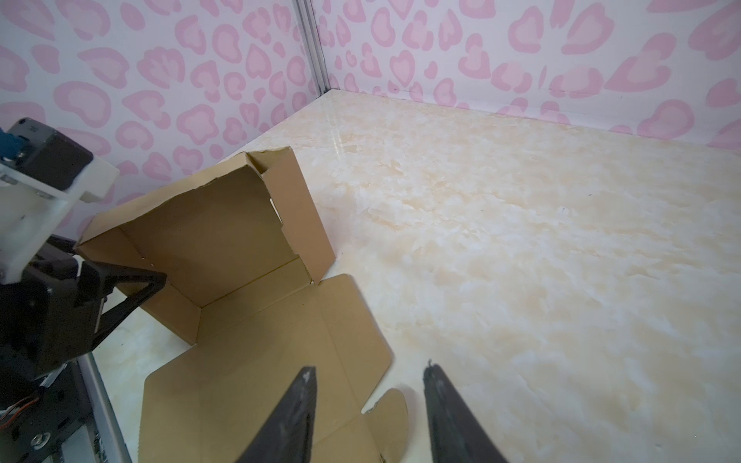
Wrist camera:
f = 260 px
the box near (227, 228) depth (from camera) = 30.7 centimetres
left or right from the jaws to the box = left
